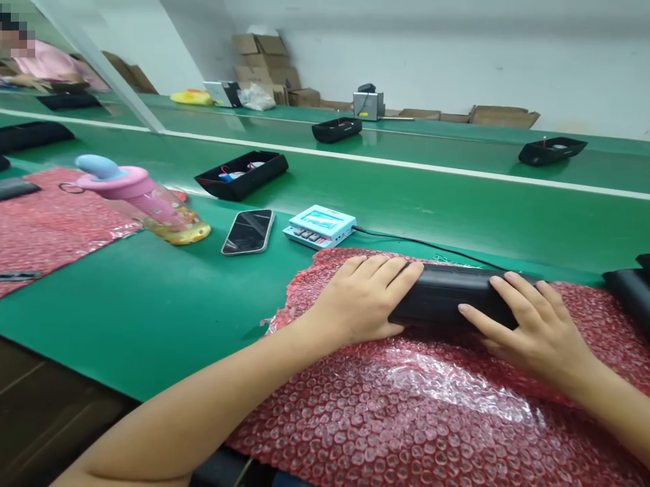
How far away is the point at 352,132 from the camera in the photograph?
0.90 meters

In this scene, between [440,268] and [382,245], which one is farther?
[382,245]

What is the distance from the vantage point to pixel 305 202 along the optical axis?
571mm

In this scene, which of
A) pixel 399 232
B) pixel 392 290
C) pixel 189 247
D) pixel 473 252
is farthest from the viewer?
pixel 189 247

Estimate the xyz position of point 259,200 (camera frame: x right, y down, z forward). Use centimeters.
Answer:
(-15.4, -14.4, 60.3)

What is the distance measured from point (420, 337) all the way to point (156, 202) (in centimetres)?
47.9

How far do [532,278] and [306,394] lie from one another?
0.38m

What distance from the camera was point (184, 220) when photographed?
0.46 m

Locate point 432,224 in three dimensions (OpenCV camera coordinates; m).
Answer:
(0.239, -0.059, 0.441)

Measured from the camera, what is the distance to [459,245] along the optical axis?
36.7 centimetres

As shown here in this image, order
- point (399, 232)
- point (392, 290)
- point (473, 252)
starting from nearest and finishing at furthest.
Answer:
point (392, 290), point (473, 252), point (399, 232)

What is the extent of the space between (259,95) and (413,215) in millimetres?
1553

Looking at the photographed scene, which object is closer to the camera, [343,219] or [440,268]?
[440,268]

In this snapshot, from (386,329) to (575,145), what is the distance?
0.98 m

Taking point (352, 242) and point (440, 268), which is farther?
point (352, 242)

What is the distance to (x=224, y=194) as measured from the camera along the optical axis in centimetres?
60.5

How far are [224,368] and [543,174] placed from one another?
1045 mm

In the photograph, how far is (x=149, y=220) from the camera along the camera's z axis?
1.537 ft

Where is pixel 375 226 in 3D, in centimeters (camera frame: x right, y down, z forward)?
(11.2, -5.1, 46.3)

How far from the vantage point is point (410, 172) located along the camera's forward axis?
1.914ft

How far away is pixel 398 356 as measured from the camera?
24.8 cm

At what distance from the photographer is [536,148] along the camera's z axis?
0.52m

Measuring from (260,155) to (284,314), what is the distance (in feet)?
1.94
